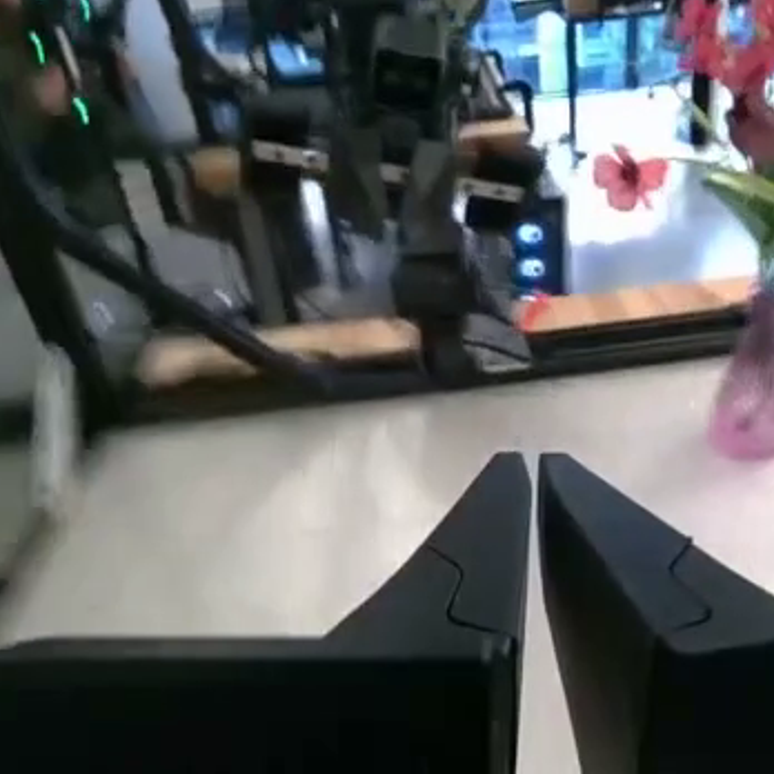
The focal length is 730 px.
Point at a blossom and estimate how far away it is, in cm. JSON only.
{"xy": [630, 176], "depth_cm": 33.5}
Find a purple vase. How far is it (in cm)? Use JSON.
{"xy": [755, 408], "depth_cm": 64.1}
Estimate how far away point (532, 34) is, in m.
4.248
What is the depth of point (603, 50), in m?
4.290
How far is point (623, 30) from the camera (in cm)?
424.5
